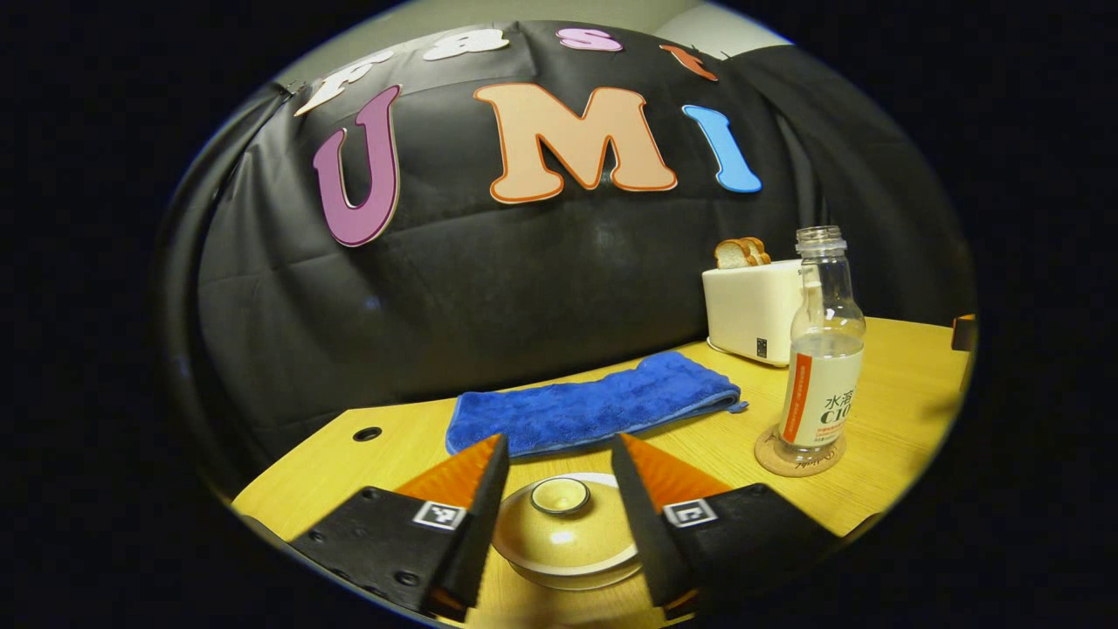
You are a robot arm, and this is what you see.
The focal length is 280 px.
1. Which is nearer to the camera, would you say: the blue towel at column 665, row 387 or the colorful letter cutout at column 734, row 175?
The blue towel
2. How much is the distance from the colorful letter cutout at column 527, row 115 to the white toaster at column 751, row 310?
49.4 cm
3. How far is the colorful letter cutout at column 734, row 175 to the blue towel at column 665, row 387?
51.3 cm
